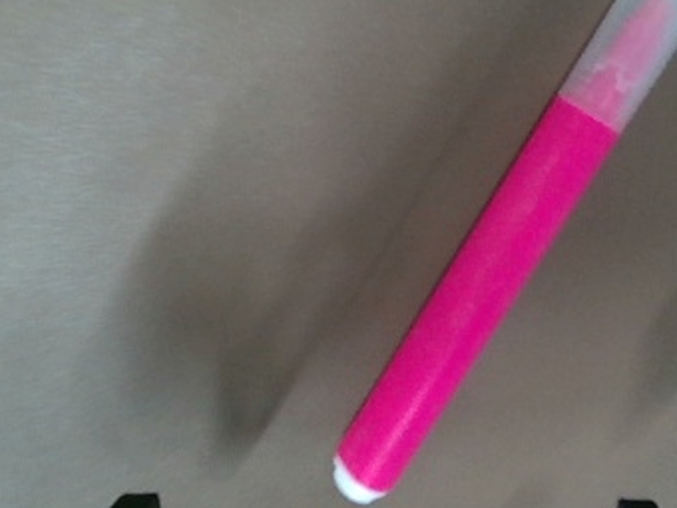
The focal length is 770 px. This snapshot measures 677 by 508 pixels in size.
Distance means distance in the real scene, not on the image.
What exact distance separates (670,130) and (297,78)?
78 millimetres

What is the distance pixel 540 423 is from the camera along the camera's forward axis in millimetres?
178

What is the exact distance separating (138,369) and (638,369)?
0.369ft

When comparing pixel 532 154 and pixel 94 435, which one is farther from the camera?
pixel 94 435

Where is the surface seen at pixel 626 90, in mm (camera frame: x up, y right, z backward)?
(33, 58, -148)

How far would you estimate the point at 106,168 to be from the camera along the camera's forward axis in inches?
6.29

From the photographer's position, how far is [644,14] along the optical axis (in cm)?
14.3

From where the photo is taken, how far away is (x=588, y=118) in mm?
149

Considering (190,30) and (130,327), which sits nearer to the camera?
(190,30)

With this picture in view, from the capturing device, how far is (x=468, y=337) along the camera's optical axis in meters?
0.163

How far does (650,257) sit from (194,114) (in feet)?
0.333

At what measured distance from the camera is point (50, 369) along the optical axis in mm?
175

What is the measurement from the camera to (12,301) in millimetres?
169

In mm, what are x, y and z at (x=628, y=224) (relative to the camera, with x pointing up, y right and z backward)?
(7, 63, -162)

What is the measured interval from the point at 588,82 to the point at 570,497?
3.99 inches

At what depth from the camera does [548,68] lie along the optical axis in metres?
0.151

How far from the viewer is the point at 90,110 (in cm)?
15.6

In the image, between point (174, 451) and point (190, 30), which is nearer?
point (190, 30)

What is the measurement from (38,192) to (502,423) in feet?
0.366

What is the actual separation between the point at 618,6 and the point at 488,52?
0.089 feet

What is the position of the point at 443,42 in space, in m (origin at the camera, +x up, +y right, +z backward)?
(0.042, 0.021, -0.150)
